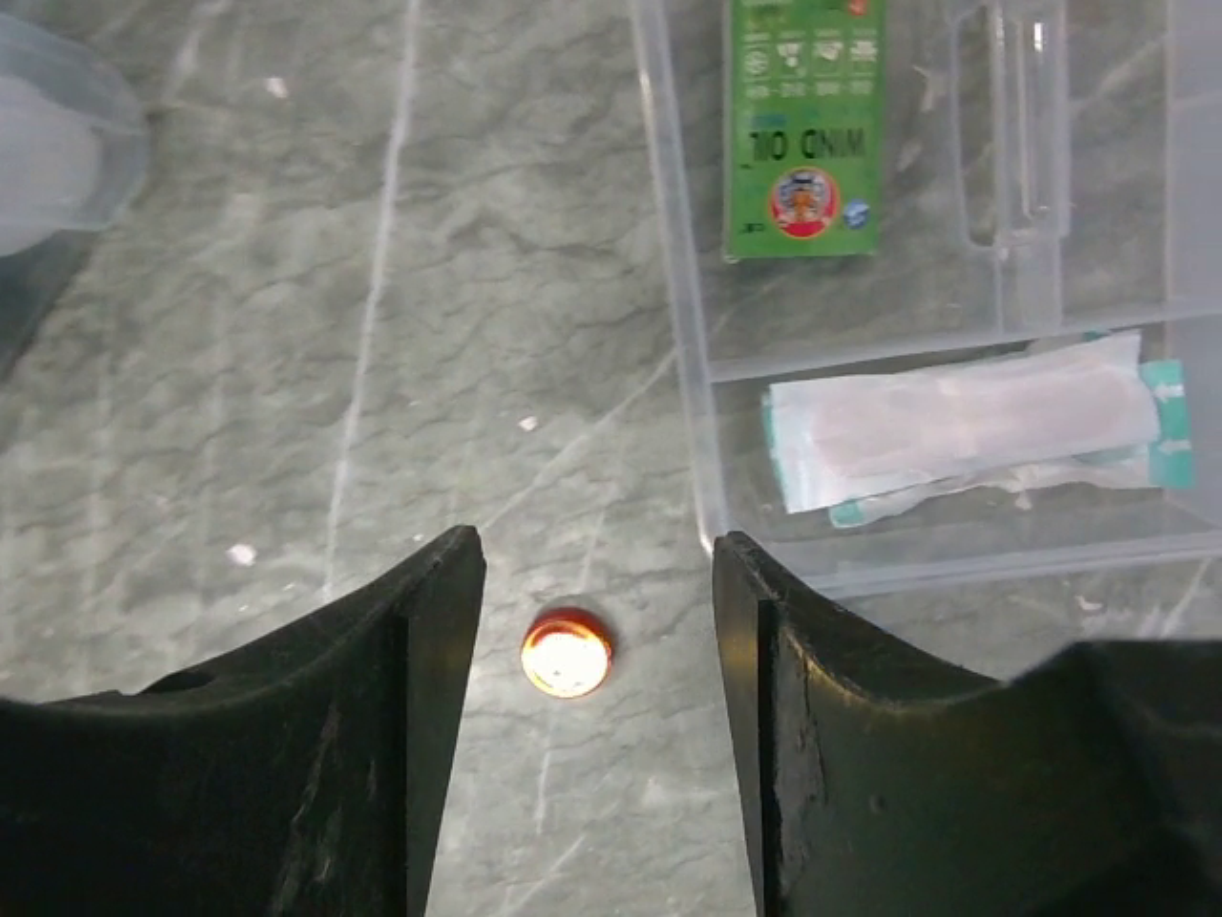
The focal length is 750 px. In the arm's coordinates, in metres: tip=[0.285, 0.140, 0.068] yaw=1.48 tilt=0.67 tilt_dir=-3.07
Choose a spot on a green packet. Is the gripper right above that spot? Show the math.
Green packet: pixel (804, 58)
Where the gripper would land: (641, 468)
Gap right in the image: about 0.036 m
Gap up in the image: about 0.096 m
Image right, in the arm's axes = (cos(yaw), sin(yaw)) = (cos(1.48), sin(1.48)) = (0.091, 0.996)
Image up, in the arm's axes = (-sin(yaw), cos(yaw)) = (-0.996, 0.091)
Move = gap right * image right + gap up * image up = 0.036 * (0.091, 0.996) + 0.096 * (-0.996, 0.091) = (-0.092, 0.045) m
Goal = tip + move = (0.285, 0.140) + (-0.092, 0.045) = (0.193, 0.185) m
Length of the move = sqrt((-0.092)^2 + 0.045^2) = 0.102 m
Lined up (within 0.02 m)? 0.102 >= 0.02, so no
